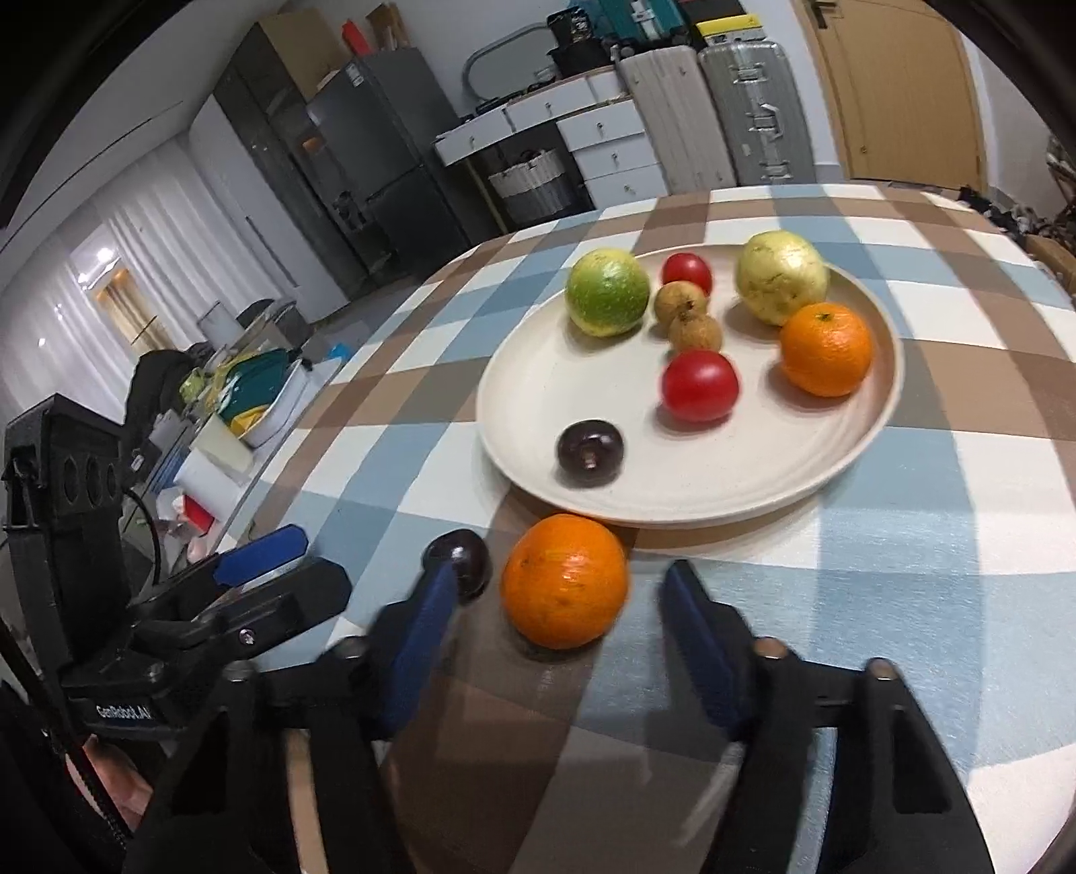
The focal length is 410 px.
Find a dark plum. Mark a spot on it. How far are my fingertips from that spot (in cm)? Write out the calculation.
Where the fingertips would meet: pixel (561, 579), depth ≈ 12.9 cm
Dark plum: pixel (588, 447), depth ≈ 15.0 cm
Ahead = object depth - fingertip depth = 15.0 - 12.9 = 2.1 cm
Right of the fingertips ≈ 1.0 cm
Down from the fingertips ≈ -4.3 cm
Straight-line distance = sqrt(ahead^2 + right^2 + down^2) = sqrt(2.1^2 + 1.0^2 + (-4.3)^2) = 4.9 cm
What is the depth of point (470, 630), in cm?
14.6
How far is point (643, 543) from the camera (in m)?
0.14
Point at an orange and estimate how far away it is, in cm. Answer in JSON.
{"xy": [565, 571], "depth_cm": 10.8}
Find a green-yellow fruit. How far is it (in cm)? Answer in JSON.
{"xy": [606, 292], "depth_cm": 19.7}
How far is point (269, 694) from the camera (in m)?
0.06
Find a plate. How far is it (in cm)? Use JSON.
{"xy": [786, 441], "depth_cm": 14.0}
